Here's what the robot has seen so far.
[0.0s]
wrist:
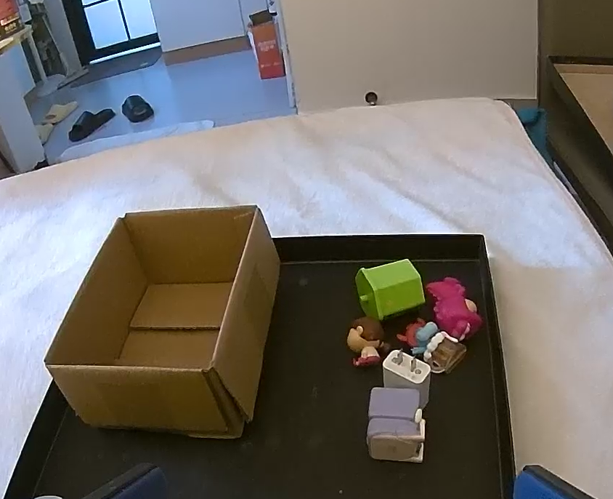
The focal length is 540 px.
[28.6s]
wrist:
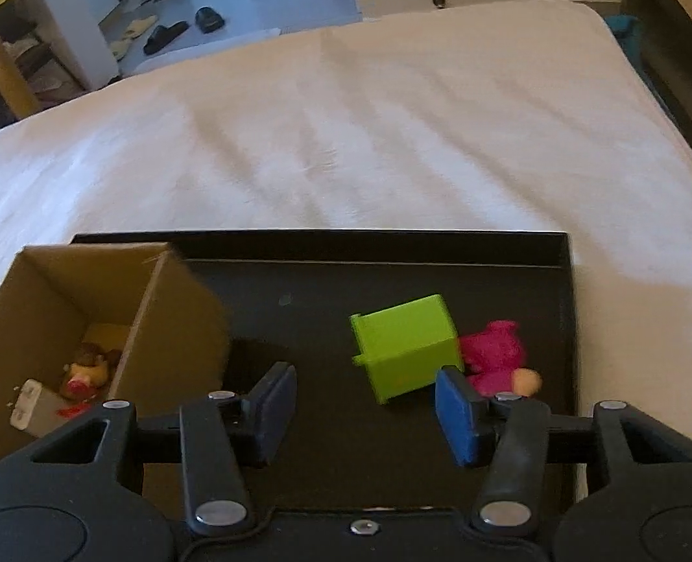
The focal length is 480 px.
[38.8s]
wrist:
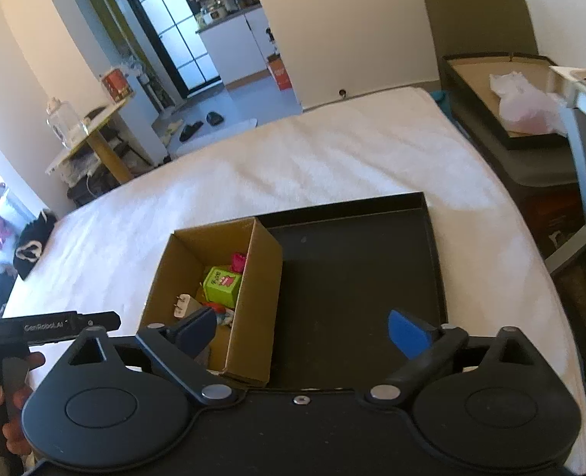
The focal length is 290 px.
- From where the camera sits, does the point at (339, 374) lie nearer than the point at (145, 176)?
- Yes
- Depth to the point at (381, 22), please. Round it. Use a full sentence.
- The distance between the lens and the point at (381, 22) is 1.19 meters.
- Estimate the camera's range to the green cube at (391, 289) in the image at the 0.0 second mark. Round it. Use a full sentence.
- The depth of the green cube at (391, 289) in the image at the 0.0 second mark is 0.48 meters.
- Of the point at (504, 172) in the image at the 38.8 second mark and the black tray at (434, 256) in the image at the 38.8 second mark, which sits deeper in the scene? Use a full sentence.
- Of the point at (504, 172) in the image at the 38.8 second mark and the black tray at (434, 256) in the image at the 38.8 second mark, the one farther from the camera is the point at (504, 172) in the image at the 38.8 second mark.
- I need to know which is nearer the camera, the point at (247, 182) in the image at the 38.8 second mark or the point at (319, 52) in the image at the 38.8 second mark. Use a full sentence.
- Between the point at (319, 52) in the image at the 38.8 second mark and the point at (247, 182) in the image at the 38.8 second mark, the nearer to the camera turns out to be the point at (247, 182) in the image at the 38.8 second mark.
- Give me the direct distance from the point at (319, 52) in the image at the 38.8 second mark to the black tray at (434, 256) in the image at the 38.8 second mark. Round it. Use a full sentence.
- The point at (319, 52) in the image at the 38.8 second mark and the black tray at (434, 256) in the image at the 38.8 second mark are 1.49 meters apart.
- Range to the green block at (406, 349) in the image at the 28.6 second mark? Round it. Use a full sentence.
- Relative to the camera, the green block at (406, 349) in the image at the 28.6 second mark sits at a depth of 0.25 meters.
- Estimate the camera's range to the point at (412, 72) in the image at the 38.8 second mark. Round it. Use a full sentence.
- The camera sees the point at (412, 72) in the image at the 38.8 second mark at a depth of 1.42 meters.
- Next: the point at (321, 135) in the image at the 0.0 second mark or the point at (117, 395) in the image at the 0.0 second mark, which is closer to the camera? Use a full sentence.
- Between the point at (321, 135) in the image at the 0.0 second mark and the point at (117, 395) in the image at the 0.0 second mark, the one that comes first in depth is the point at (117, 395) in the image at the 0.0 second mark.
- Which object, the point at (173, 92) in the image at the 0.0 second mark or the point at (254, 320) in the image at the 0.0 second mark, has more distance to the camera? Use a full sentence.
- Of the point at (173, 92) in the image at the 0.0 second mark and the point at (254, 320) in the image at the 0.0 second mark, the one with the larger depth is the point at (173, 92) in the image at the 0.0 second mark.
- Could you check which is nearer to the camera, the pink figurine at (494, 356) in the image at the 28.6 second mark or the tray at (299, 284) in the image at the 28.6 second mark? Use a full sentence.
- Of the pink figurine at (494, 356) in the image at the 28.6 second mark and the tray at (299, 284) in the image at the 28.6 second mark, nearest the camera position is the pink figurine.
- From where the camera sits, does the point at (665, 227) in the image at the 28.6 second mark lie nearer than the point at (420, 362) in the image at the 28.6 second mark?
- No
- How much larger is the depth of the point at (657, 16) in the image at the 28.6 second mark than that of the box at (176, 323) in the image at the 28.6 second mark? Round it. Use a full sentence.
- Subtracting the depth of the box at (176, 323) in the image at the 28.6 second mark from that of the point at (657, 16) in the image at the 28.6 second mark gives 0.19 meters.
